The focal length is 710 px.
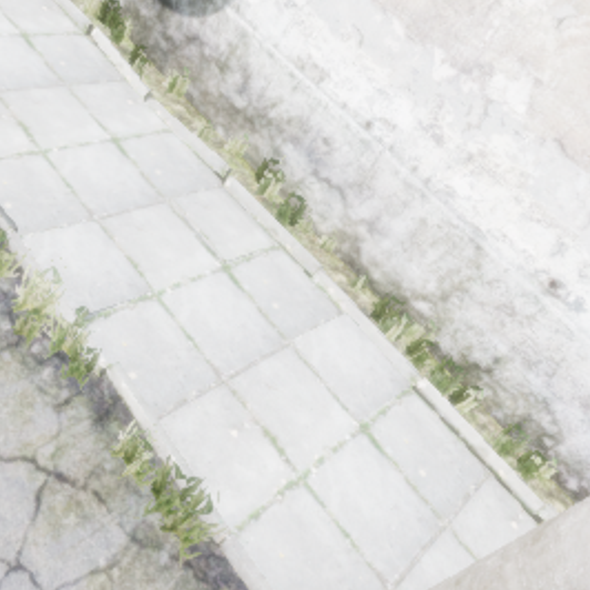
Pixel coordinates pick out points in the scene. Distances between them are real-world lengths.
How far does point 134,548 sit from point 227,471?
3.46ft

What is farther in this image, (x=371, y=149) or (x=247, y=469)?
(x=371, y=149)

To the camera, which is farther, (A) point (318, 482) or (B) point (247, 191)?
(B) point (247, 191)

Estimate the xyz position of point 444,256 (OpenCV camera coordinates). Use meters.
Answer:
(1.47, -0.46, 7.82)

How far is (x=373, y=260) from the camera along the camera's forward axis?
8.29 meters

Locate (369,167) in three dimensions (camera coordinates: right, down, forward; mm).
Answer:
(752, -1442, 7968)

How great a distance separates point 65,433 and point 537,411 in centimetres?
482

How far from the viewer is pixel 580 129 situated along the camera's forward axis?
676 cm

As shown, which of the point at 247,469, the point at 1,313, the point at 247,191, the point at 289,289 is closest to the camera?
the point at 1,313

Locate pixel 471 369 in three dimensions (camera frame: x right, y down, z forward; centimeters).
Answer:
(174, 71, 805)

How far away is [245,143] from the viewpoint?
879 centimetres

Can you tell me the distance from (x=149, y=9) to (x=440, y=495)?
6747mm

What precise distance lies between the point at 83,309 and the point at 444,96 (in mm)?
4216

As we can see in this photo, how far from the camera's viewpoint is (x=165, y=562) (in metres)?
4.95

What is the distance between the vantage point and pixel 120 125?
7.92 meters

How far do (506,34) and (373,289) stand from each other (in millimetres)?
3031

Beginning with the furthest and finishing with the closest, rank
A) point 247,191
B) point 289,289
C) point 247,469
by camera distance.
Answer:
point 247,191
point 289,289
point 247,469

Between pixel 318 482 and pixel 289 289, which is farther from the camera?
pixel 289 289

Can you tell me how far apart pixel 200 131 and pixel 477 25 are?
3323 millimetres

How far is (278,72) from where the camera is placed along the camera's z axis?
8.22 m

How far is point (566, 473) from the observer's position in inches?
309

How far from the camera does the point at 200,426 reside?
5.83 meters

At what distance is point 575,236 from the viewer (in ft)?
23.2
